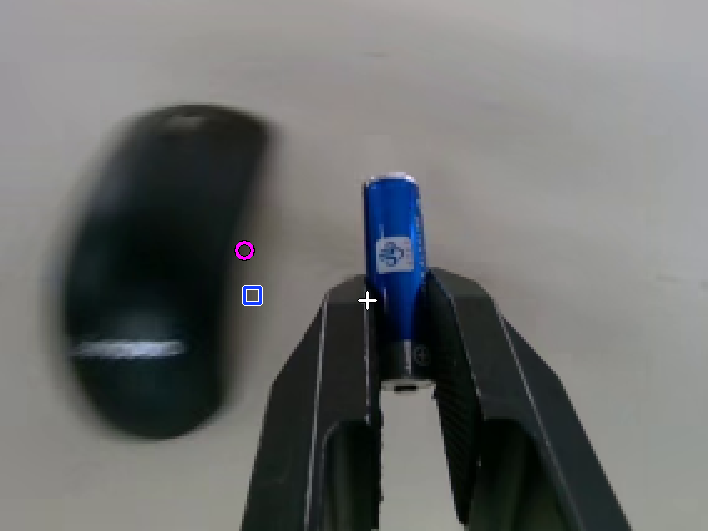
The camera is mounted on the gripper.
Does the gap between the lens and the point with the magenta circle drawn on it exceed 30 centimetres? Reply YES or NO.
NO
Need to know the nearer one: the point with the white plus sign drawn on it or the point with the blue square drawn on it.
the point with the white plus sign drawn on it
